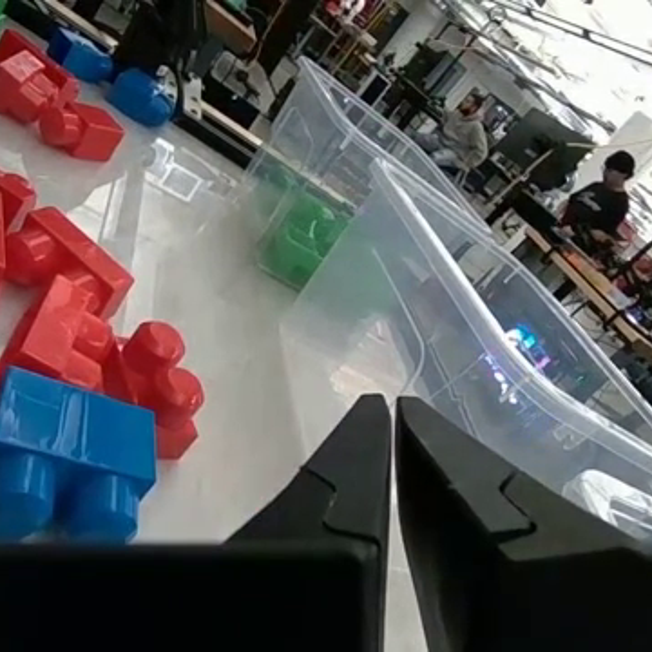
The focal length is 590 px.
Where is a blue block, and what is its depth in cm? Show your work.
Pixel: (60, 477)
Endpoints: (42, 530), (89, 391)
Span in the image = √((89 - 42)² + (530 - 391)²) = 147 px
Actual span ≈ 5.5 cm
Depth = focal length × actual span / span in the image = 590 × 5.5 / 147 = 22.1 cm
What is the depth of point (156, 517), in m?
0.252
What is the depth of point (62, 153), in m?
0.460
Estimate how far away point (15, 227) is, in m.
0.322
